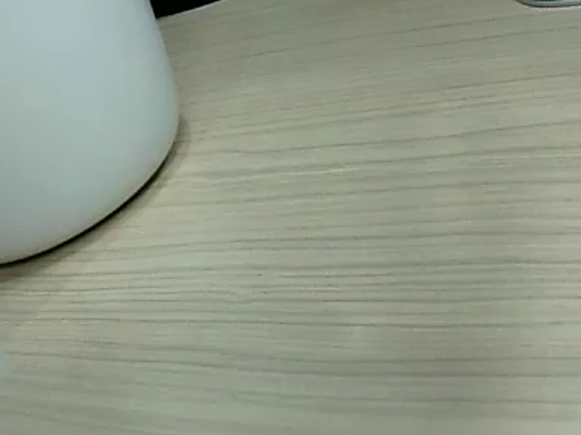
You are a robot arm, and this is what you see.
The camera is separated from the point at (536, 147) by 17.1 centimetres.
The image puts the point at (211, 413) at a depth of 14.0 centimetres.
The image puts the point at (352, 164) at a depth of 19.1 centimetres.
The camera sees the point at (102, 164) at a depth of 20.1 centimetres.
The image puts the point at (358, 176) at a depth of 18.6 centimetres.
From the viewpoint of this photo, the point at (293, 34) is 27.6 centimetres away.
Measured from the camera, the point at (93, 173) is 20.0 centimetres away.
